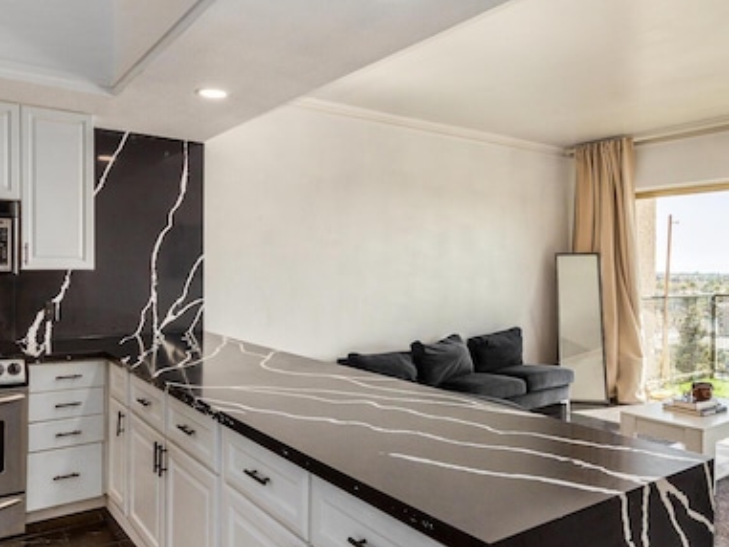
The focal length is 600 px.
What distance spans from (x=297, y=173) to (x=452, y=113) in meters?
1.49

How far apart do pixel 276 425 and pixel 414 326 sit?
364 centimetres

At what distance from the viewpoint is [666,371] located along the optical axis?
6.26 meters

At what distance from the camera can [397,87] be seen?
4342 mm

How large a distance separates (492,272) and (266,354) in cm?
332

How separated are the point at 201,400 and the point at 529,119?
4273 mm

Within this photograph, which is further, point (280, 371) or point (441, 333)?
point (441, 333)

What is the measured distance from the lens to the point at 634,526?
50.5 inches

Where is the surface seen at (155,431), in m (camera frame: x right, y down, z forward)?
(-0.85, 0.64, 2.47)

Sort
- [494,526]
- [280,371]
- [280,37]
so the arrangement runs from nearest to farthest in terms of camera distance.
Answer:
[494,526]
[280,37]
[280,371]

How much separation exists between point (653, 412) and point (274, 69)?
3286 mm

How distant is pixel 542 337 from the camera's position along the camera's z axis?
6.44 m

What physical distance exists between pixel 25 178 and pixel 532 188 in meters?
4.72

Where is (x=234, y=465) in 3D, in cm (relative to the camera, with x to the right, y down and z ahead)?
(-40, 59, 185)

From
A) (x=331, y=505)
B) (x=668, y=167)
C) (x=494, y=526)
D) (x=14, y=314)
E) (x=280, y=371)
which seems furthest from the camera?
(x=668, y=167)

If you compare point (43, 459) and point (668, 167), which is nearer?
point (43, 459)

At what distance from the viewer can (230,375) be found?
8.23ft

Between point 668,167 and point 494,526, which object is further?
point 668,167

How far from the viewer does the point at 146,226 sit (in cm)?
387

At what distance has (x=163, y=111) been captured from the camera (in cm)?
329

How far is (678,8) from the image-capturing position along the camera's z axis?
10.2 ft

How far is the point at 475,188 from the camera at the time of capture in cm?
577

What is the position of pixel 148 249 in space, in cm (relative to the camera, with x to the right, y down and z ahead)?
(-139, -16, 389)
